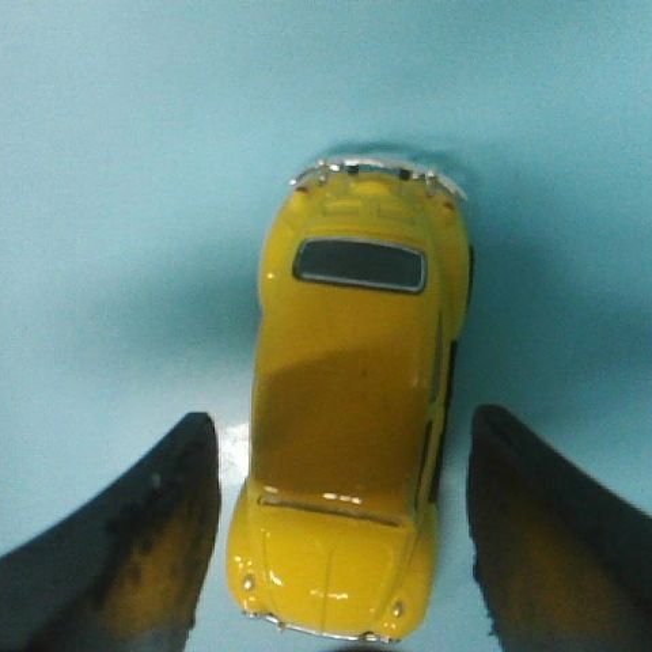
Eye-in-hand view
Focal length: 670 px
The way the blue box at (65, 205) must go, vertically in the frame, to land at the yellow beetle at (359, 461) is down.
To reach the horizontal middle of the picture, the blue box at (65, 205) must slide right.
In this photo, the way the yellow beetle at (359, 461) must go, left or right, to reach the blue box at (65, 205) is left.
